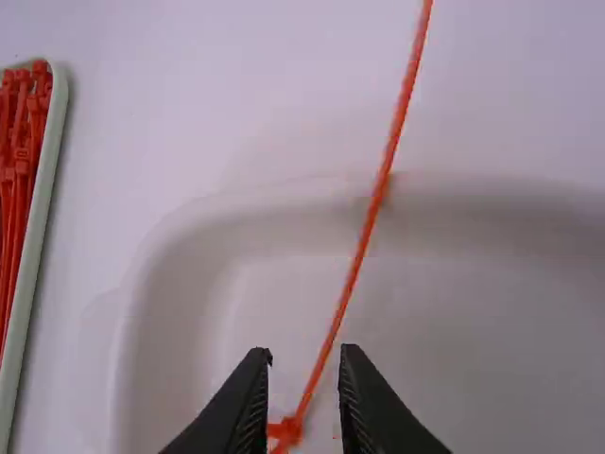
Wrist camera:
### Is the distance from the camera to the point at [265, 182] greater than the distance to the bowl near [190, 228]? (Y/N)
Y

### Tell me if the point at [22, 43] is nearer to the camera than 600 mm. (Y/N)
Y

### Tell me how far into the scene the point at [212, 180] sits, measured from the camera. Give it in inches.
7.9 in

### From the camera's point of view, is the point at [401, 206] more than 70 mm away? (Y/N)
Y

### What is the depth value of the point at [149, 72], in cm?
23.6 cm

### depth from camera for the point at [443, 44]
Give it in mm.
161 mm

